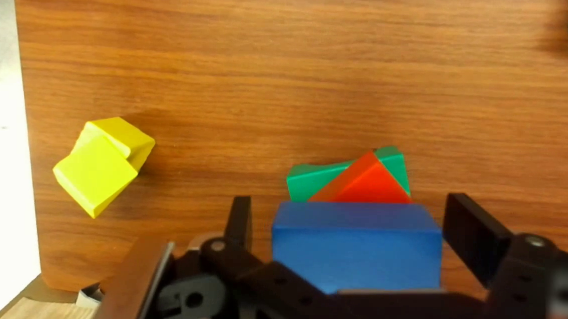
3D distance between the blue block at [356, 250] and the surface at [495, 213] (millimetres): 119
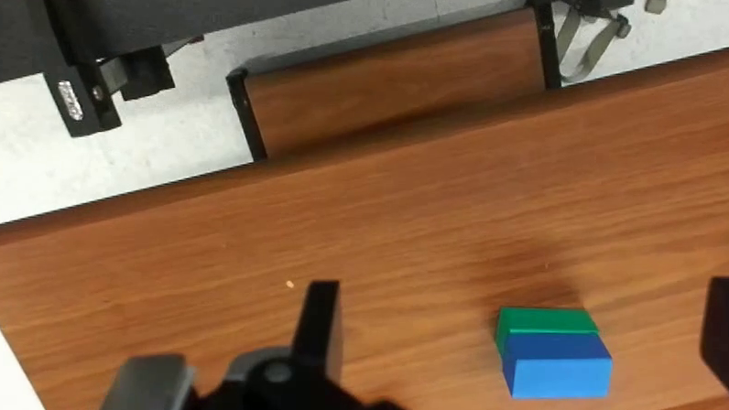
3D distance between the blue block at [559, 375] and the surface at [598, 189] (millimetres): 121
